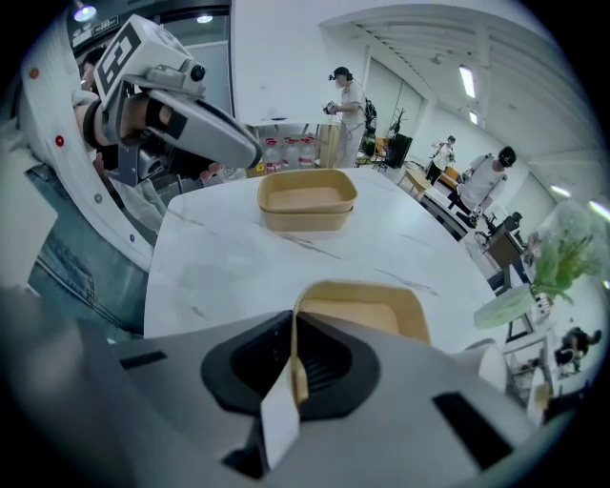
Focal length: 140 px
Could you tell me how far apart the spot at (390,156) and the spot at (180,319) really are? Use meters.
5.13
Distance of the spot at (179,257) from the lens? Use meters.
0.20
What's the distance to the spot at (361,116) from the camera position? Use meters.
1.36
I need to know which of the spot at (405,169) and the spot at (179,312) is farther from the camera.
spot at (405,169)
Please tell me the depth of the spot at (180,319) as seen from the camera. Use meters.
0.14
